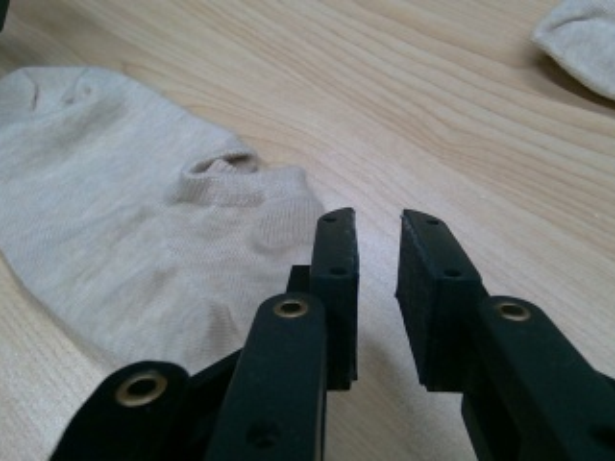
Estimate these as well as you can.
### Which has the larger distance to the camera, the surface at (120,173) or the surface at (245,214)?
the surface at (120,173)

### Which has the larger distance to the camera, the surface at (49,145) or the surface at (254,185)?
the surface at (49,145)

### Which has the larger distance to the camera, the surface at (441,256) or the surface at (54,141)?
the surface at (54,141)

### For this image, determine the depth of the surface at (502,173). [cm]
15.2 centimeters

